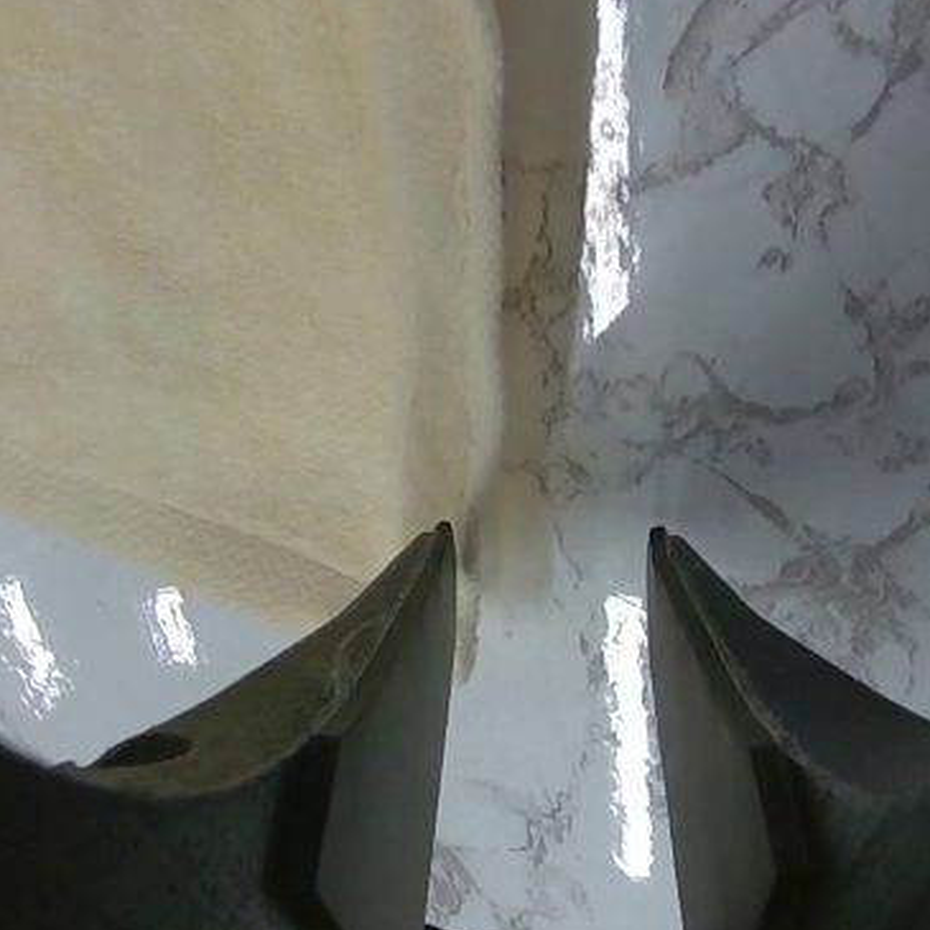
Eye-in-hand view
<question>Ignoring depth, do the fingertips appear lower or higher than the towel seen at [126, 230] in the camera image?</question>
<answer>Lower</answer>
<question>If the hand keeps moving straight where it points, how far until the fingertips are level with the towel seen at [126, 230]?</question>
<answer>4.9cm</answer>
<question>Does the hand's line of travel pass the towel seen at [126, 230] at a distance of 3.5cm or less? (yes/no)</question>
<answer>No</answer>
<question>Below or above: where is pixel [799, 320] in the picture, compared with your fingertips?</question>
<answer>Above</answer>
